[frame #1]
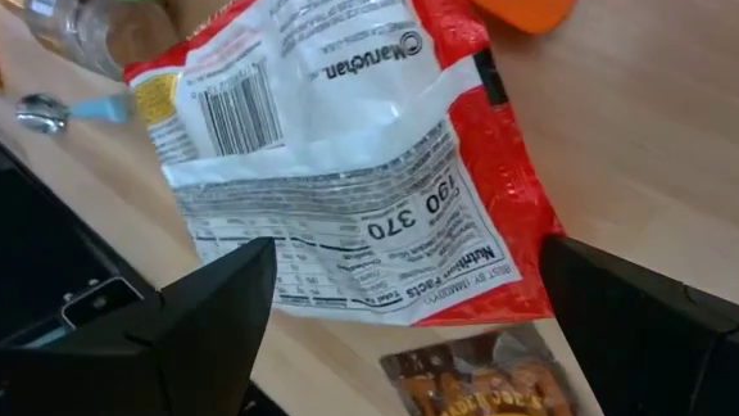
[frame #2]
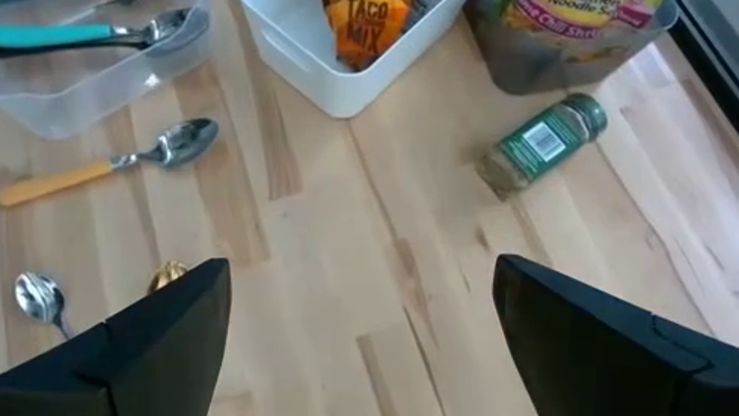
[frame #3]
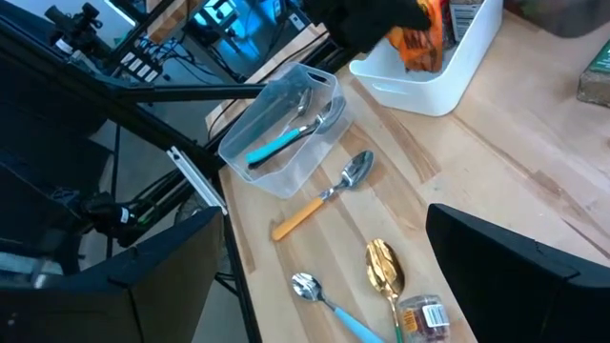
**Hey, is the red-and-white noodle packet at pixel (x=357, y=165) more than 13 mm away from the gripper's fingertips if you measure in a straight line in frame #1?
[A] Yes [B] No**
A

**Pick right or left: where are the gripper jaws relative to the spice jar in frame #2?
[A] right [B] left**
B

